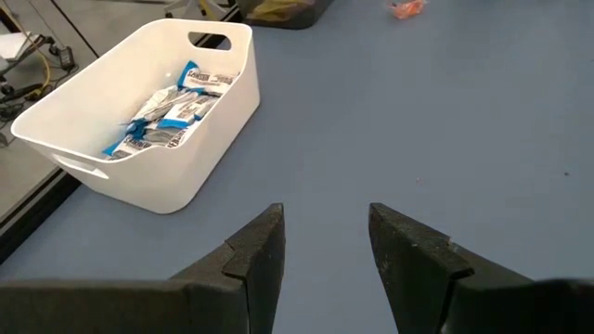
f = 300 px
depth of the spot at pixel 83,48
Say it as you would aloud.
Ninety-two inches
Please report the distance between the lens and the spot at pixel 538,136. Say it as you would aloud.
Eleven inches
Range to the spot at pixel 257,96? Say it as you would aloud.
Thirteen inches
